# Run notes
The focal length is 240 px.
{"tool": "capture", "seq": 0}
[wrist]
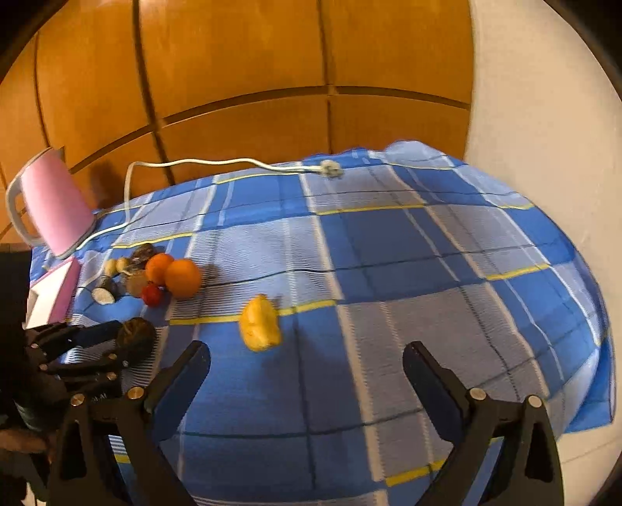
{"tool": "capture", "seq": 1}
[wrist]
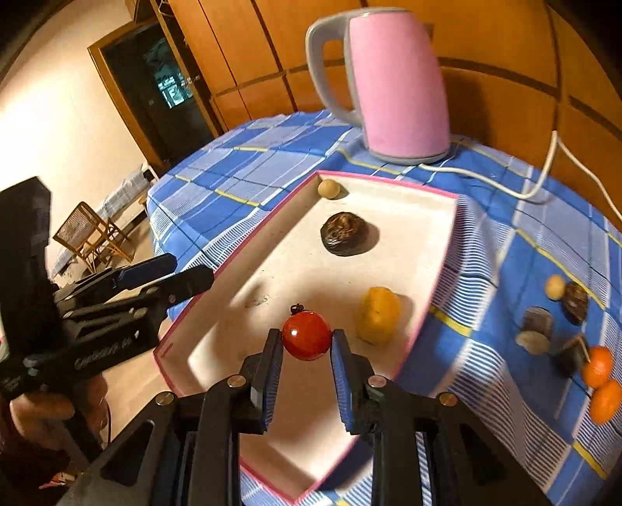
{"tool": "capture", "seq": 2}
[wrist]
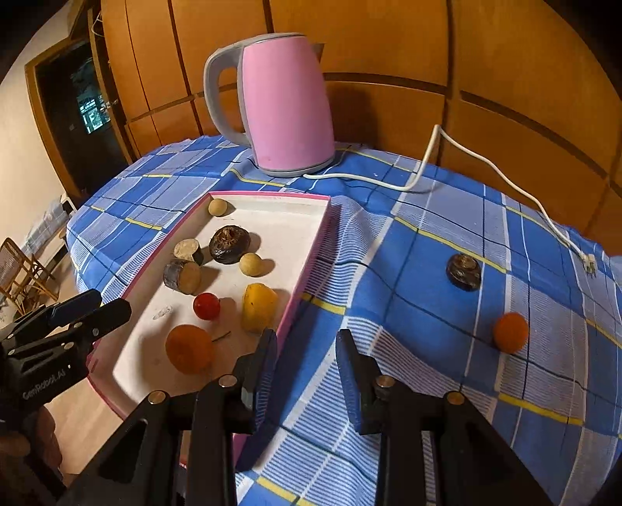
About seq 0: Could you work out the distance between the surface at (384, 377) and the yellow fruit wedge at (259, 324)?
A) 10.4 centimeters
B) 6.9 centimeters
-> A)
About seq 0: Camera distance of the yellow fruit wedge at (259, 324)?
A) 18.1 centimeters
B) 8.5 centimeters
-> A)
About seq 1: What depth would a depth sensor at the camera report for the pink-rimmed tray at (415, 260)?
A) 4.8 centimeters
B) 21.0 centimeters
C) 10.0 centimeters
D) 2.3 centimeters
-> B)
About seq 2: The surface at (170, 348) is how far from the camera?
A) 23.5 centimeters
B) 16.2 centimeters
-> B)
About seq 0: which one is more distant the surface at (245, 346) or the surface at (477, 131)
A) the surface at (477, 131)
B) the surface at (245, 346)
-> A)
